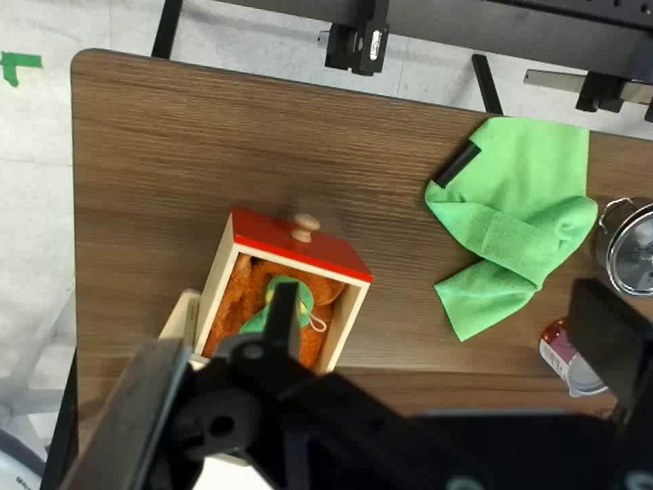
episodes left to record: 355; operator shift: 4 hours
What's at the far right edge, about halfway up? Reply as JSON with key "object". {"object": "metal pot with a lid"}
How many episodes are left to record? 355 episodes
which is nearer, the green cloth at (509, 198) or the spot at pixel (10, 378)
Reply in plain English. The green cloth at (509, 198), by the look of it.
depth check: the spot at pixel (465, 356) vs the spot at pixel (32, 73), which is farther
Reply in plain English. The spot at pixel (32, 73) is the farther one.
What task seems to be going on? The robot seems to be placing an item in a small drawer or taking one out.
Which is the closer of the two, the spot at pixel (560, 401) or the spot at pixel (605, 214)? Reply in plain English. Closer: the spot at pixel (605, 214)
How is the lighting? Bright and fairly even
